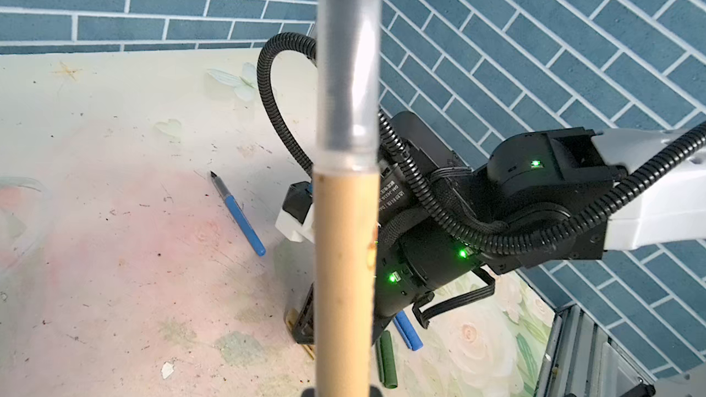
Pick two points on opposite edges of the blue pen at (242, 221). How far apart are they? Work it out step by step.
Actual size ≈ 12.2 cm
Endpoints: (211, 171), (263, 255)
Size in the image = √((263 - 211)² + (255 - 171)²) = 99 px
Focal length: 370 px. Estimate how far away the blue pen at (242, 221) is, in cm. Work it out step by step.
Depth = focal length · actual size / size in the image = 370 · 12.2 / 99 = 45.6 cm
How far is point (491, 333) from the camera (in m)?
0.532
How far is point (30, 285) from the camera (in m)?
0.305
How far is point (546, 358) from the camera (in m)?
0.557
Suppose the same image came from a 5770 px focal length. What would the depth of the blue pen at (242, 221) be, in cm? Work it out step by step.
Depth = focal length · actual size / size in the image = 5770 · 12.2 / 99 = 711.1 cm
